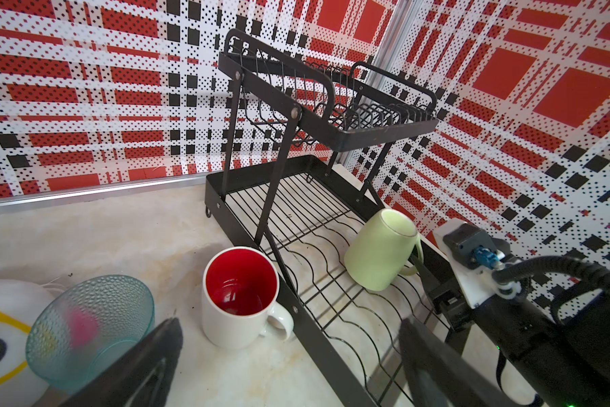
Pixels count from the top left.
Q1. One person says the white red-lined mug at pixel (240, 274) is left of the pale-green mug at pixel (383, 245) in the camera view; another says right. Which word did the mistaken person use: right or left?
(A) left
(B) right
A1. (B) right

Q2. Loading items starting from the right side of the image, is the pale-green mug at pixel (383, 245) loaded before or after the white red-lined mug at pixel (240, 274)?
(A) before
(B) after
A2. (A) before

